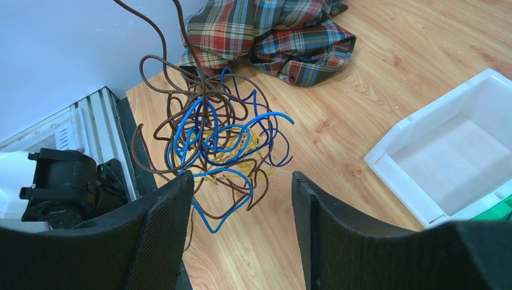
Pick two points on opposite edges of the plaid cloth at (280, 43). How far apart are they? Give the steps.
Real size: about 28.7 cm
Edge pixels: (191, 43), (354, 43)
Size in pixels = 354 - 191 = 163 px
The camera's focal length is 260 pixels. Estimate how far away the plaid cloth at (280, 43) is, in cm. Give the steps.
Distance = focal length * real size / size in pixels = 260 * 28.7 / 163 = 45.8 cm
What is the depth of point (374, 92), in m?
0.429
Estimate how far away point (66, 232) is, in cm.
5.9
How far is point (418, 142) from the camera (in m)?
0.368
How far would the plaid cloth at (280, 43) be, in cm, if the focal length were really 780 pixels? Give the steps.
Distance = focal length * real size / size in pixels = 780 * 28.7 / 163 = 137.3 cm
